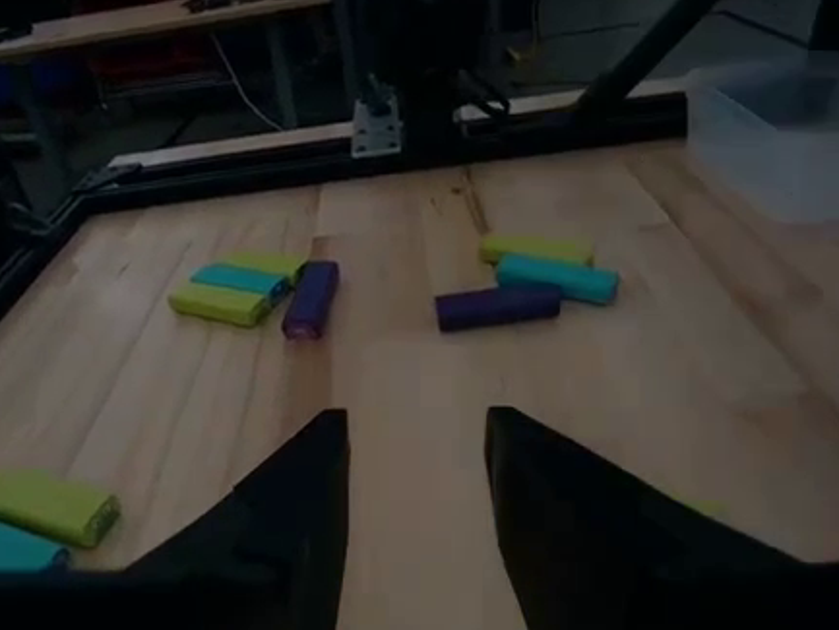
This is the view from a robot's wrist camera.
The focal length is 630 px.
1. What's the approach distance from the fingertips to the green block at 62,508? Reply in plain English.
Along where the gripper points, the separation between its tips and the green block at 62,508 is 15.8 centimeters.
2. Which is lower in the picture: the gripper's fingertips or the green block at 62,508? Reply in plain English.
The green block at 62,508 is lower in the picture.
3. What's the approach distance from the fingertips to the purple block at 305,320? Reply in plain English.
Along where the gripper points, the separation between its tips and the purple block at 305,320 is 28.8 centimeters.
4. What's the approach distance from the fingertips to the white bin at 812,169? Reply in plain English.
Along where the gripper points, the separation between its tips and the white bin at 812,169 is 33.1 centimeters.
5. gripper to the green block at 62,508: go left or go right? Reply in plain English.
Measured against the claw, the green block at 62,508 lies left.
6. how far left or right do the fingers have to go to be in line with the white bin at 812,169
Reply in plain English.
The lateral offset of the white bin at 812,169 from the gripper fingertips is 29.0 centimeters right.
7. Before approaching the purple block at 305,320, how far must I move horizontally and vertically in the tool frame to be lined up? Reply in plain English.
The in-plane displacement from the gripper axis to the purple block at 305,320 amounts to 4.9 centimeters left and 8.0 centimeters down.
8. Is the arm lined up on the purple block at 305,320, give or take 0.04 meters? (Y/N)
N
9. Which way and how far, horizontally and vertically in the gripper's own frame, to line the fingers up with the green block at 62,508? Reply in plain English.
To line the gripper up with the green block at 62,508 in its own frame, it should move 15.6 centimeters left and 13.1 centimeters down.
